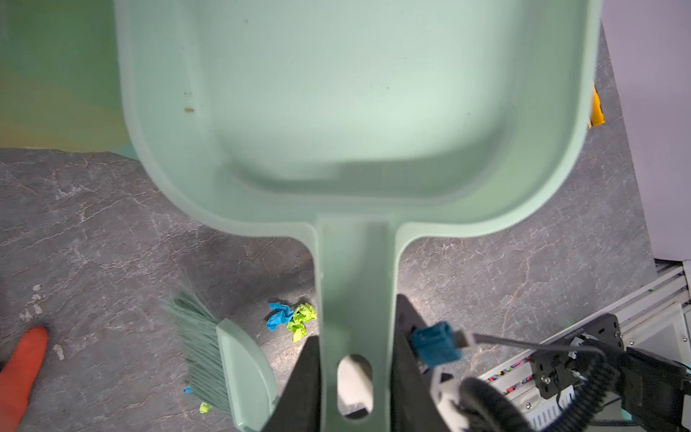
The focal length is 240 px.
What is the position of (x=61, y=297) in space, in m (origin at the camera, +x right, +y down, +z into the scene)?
(-0.317, 0.087, 0.266)

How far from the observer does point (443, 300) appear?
0.373 metres

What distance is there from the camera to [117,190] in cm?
28.1

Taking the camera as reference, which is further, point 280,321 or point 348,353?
point 280,321

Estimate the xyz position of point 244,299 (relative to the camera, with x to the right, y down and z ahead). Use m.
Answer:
(-0.133, 0.103, 0.309)

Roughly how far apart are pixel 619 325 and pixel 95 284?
2.720ft

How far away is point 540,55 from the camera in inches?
3.27

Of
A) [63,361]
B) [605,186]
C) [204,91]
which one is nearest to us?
[204,91]

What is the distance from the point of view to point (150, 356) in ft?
0.928

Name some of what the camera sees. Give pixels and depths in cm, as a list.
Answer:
- pale green dustpan (355,94): 9.8 cm

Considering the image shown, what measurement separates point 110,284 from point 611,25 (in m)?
0.927

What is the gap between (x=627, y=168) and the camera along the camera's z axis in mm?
480

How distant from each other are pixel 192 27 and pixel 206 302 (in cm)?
28.9

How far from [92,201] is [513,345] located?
607 mm

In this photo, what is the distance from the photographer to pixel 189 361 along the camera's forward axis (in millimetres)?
253

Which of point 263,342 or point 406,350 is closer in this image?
point 406,350

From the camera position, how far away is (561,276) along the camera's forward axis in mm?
429

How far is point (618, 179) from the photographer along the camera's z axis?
1.550 feet
